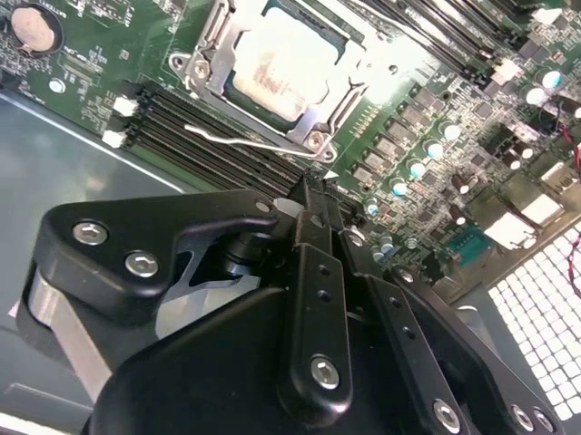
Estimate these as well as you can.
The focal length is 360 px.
Please tell me the depth of the surface at (326, 39) as seen from the camera. I need it in centimeters. Tell me briefly.
Close to 17.0 cm.
I need to know: is the surface at (317, 217) nearer the camera than the surface at (359, 321) is? Yes or no?
no
Looking at this photo, what's the depth of the surface at (523, 296) (centimeters)? Tell me briefly.
Depth: 18.8 cm.
which of the surface at (420, 254) and the surface at (288, 332) does the camera see from farther away
Answer in a sentence.
The surface at (420, 254) is deeper.
